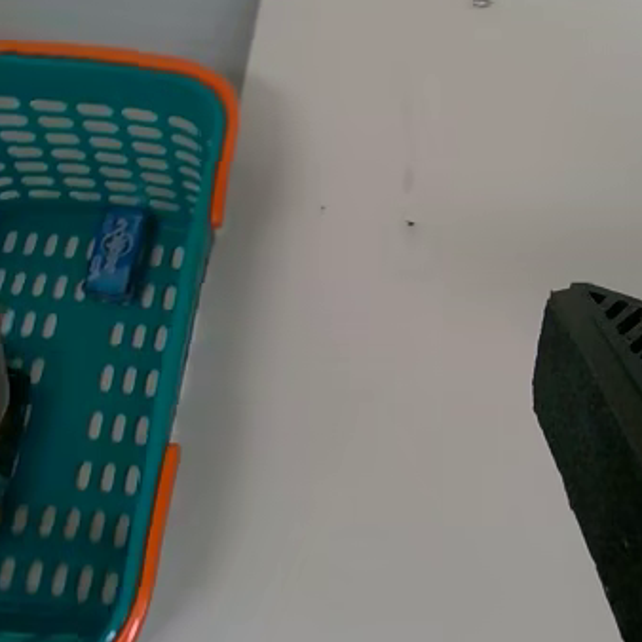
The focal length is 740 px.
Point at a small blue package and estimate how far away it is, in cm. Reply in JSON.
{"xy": [120, 242], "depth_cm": 60.6}
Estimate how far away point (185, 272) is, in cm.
40.2
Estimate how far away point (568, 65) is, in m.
0.549
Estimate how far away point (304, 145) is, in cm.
51.4
